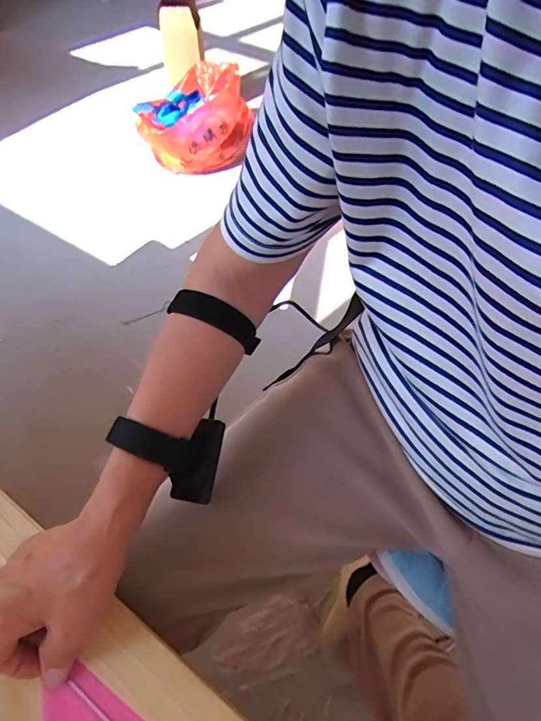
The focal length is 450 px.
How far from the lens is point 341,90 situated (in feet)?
0.68

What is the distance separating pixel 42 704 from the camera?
1.035ft

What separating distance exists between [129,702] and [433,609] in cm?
28.3

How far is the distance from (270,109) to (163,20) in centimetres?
148.9

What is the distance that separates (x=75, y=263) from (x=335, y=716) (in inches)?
47.56

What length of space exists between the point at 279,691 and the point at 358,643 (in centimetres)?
21.4

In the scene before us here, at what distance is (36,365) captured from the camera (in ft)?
3.88

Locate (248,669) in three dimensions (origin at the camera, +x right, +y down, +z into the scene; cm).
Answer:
(-3.7, 51.2, 74.4)

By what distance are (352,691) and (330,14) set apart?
34.63 inches

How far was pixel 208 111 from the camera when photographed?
1.35 meters

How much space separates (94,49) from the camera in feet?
6.12

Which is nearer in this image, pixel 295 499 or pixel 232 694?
pixel 295 499

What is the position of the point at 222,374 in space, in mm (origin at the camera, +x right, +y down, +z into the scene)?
(-38, 11, 357)

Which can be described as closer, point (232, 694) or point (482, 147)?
point (482, 147)

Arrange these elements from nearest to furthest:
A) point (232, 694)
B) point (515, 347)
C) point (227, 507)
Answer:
point (515, 347) < point (227, 507) < point (232, 694)

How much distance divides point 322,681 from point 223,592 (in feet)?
1.64

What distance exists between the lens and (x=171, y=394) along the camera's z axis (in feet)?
1.10

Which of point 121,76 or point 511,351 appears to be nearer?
point 511,351

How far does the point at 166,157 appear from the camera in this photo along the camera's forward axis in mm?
1468

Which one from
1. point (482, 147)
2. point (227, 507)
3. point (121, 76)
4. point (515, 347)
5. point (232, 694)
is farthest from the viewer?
point (121, 76)

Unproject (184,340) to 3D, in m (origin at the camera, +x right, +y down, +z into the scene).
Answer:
(-0.066, -0.015, 0.345)

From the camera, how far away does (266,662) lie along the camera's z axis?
2.464ft

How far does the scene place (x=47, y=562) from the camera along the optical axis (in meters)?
0.30
